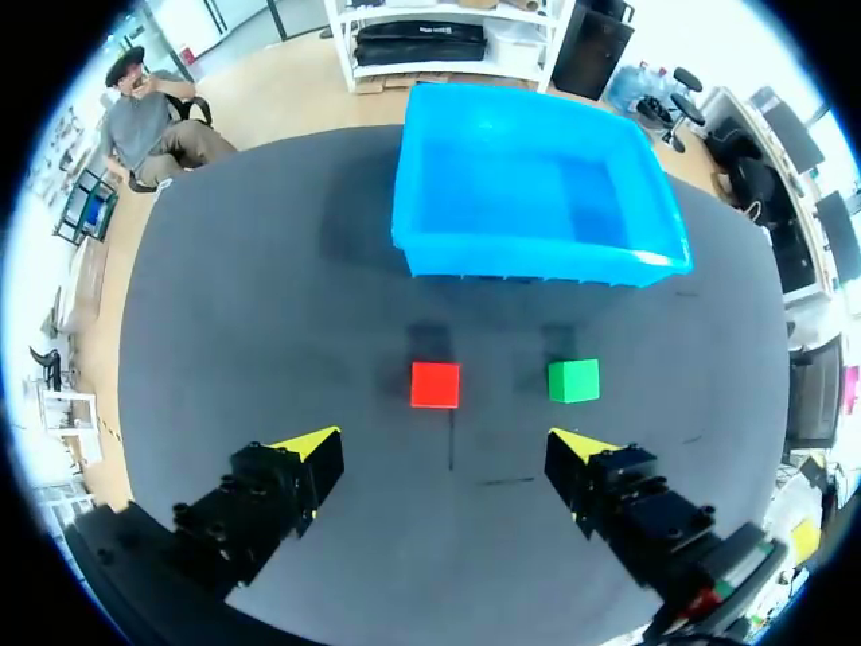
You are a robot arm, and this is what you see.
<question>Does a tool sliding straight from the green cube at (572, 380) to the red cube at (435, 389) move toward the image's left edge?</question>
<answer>Yes.</answer>
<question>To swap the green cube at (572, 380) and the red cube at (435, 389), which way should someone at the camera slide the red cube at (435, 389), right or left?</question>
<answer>Right.</answer>
